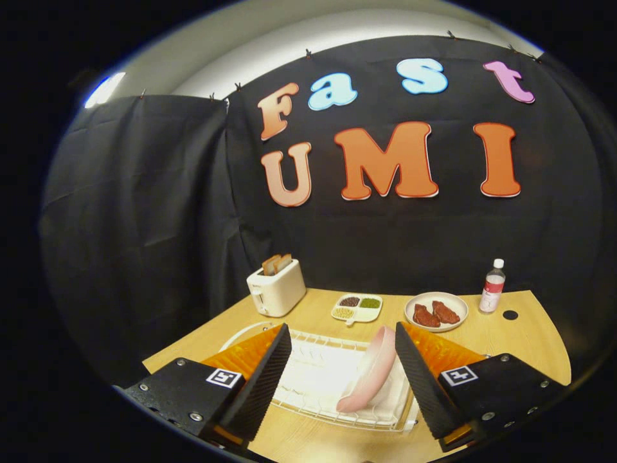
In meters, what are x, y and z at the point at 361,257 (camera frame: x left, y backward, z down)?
(-0.201, -0.781, 0.114)

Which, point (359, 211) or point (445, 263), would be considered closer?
point (445, 263)

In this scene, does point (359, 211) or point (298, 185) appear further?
point (298, 185)

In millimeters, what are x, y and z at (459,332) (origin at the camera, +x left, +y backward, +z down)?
(-386, -384, 308)

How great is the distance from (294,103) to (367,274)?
0.913m

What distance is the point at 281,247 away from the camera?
1.013 meters

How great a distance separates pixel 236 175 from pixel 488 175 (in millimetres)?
1156

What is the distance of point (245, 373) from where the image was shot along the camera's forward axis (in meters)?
0.079

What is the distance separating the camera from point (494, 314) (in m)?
0.386

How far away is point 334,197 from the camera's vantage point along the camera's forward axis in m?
0.788

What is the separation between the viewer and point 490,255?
0.500 metres

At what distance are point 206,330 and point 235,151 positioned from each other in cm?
101.0

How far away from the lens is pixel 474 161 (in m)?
0.470

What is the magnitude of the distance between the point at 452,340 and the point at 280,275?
549mm

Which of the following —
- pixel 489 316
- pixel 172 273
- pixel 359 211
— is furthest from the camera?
pixel 172 273

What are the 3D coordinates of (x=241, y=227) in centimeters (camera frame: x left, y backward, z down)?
(37.1, -112.0, -2.8)

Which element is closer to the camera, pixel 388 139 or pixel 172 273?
pixel 388 139

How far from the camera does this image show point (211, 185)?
102.1cm

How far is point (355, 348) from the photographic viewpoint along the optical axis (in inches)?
16.77

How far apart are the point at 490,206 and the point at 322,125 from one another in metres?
0.703

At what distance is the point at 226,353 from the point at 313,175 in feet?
2.612

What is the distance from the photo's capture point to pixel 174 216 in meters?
0.857

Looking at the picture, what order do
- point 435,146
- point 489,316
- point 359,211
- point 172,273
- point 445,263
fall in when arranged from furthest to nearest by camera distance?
point 172,273
point 359,211
point 445,263
point 435,146
point 489,316
